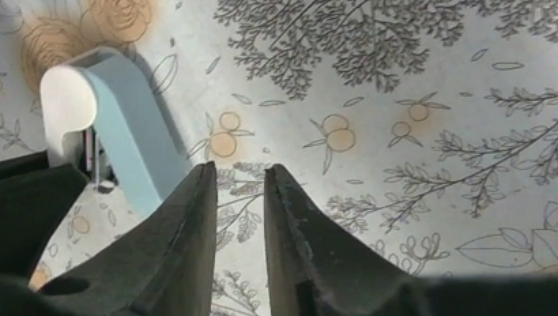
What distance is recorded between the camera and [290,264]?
0.293 feet

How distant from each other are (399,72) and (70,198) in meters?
0.134

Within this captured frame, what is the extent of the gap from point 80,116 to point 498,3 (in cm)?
15.1

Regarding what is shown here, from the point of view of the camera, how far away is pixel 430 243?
232mm

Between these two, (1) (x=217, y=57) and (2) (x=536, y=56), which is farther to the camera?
(1) (x=217, y=57)

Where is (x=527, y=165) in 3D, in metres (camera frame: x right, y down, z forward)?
(0.085, 0.002, 0.209)

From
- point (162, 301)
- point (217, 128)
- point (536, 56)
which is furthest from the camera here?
point (217, 128)

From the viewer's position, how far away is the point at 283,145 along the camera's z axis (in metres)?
0.231

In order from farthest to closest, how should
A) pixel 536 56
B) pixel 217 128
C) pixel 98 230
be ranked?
pixel 98 230, pixel 217 128, pixel 536 56

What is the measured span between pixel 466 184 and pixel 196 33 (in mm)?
114

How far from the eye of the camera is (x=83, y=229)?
278 mm

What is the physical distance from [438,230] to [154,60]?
0.128 m

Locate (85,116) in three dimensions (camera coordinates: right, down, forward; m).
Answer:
(-0.073, -0.016, 0.215)

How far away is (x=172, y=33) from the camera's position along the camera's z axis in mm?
222

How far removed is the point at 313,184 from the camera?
0.235 meters

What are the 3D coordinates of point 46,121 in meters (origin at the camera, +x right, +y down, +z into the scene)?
(-0.090, -0.014, 0.221)

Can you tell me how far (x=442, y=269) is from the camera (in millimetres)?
236

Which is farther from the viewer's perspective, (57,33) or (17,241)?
(57,33)

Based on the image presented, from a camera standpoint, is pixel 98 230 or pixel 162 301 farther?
pixel 98 230

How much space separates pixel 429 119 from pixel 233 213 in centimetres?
9.0

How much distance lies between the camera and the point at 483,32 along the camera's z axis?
7.61 inches

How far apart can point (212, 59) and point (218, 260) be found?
0.303ft

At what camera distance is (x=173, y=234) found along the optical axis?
0.096 metres
